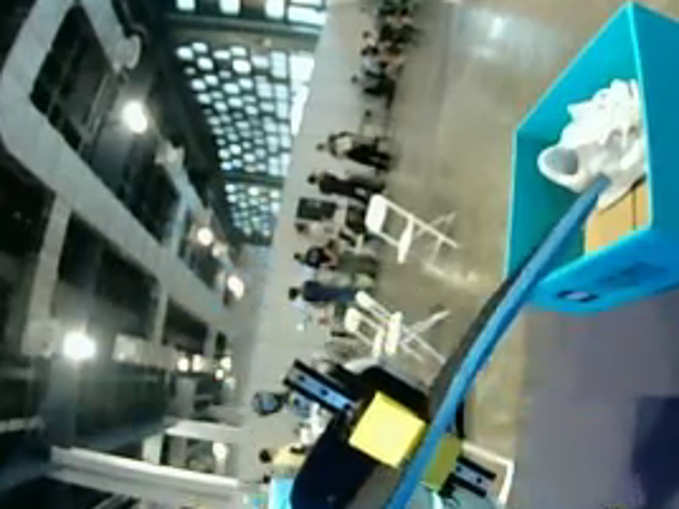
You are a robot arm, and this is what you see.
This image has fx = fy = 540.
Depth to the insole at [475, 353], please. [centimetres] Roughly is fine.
19
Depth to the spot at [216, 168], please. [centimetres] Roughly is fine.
834
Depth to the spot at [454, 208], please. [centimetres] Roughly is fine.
474
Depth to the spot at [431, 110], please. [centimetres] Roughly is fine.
624
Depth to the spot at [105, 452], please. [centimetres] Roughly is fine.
689
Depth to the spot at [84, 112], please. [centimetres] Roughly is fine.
650
